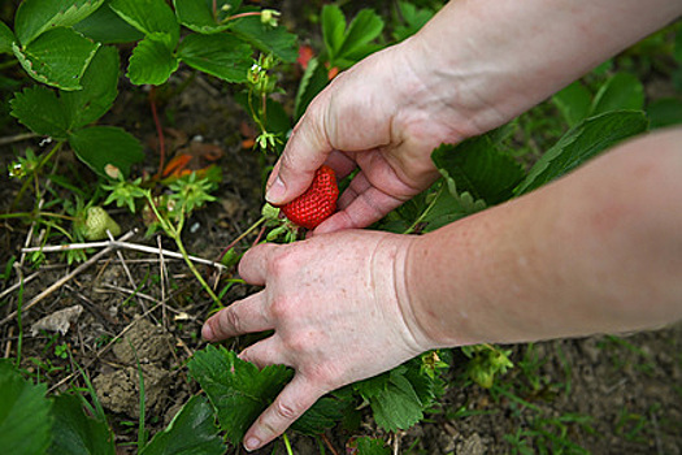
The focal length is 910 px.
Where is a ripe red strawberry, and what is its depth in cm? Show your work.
Location: (315, 200)
Opposite edges: (295, 224), (335, 176)
Size in the image = sqrt((335 - 295)^2 + (224 - 176)^2) = 62 px
Actual size ≈ 3.0 cm
Distance = focal length * actual size / size in the image = 910 * 3.0 / 62 = 44.0 cm
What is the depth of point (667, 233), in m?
0.311
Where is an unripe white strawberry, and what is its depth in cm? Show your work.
Location: (98, 224)
Opposite edges: (77, 224), (120, 226)
Size in the image = sqrt((120 - 77)^2 + (226 - 224)^2) = 43 px
Actual size ≈ 2.3 cm
Distance = focal length * actual size / size in the image = 910 * 2.3 / 43 = 48.7 cm
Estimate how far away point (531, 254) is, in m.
0.341
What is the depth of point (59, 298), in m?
0.479
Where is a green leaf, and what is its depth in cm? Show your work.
Location: (583, 146)
Opposite edges: (515, 189), (642, 112)
Size in the image = sqrt((642 - 515)^2 + (189 - 112)^2) = 149 px
Actual size ≈ 6.9 cm
Distance = focal length * actual size / size in the image = 910 * 6.9 / 149 = 42.1 cm
